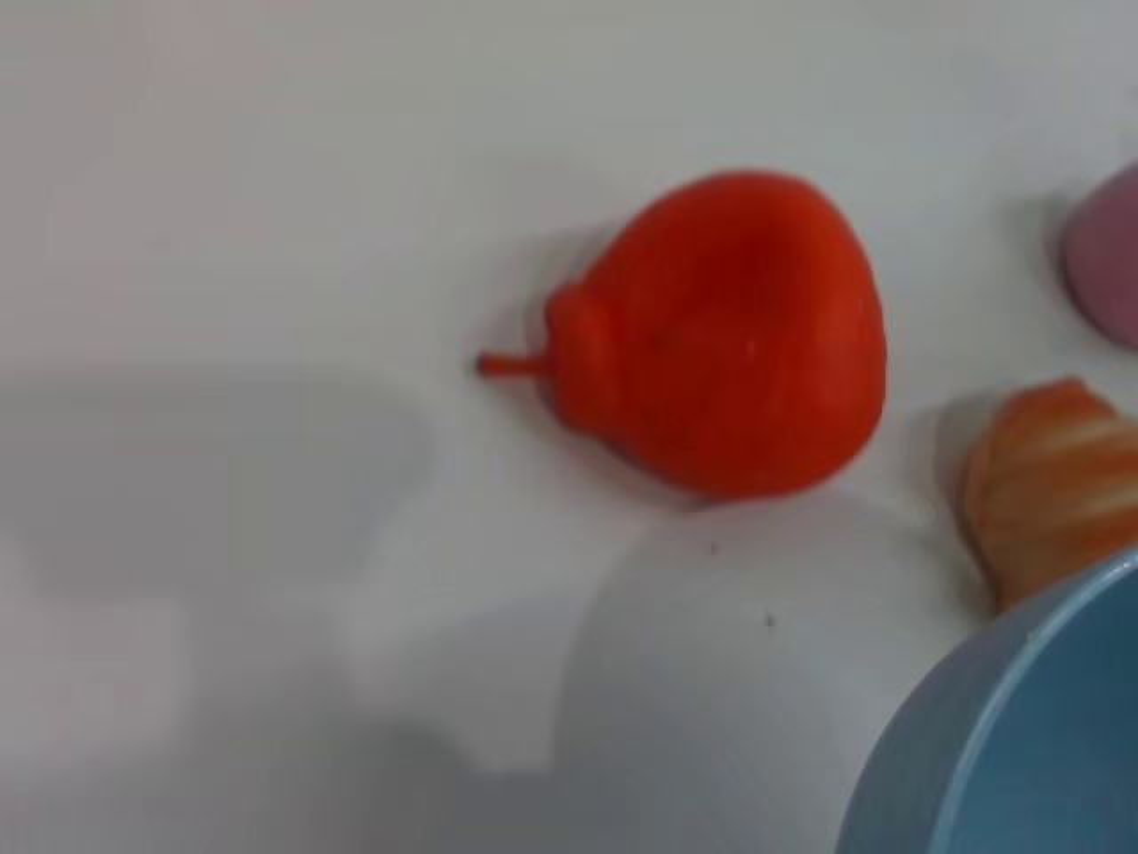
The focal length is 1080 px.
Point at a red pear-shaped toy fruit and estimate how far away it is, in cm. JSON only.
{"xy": [717, 346], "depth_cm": 25.6}
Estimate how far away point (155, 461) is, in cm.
25.3
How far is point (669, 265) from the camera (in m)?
0.266
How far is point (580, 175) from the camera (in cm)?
33.1
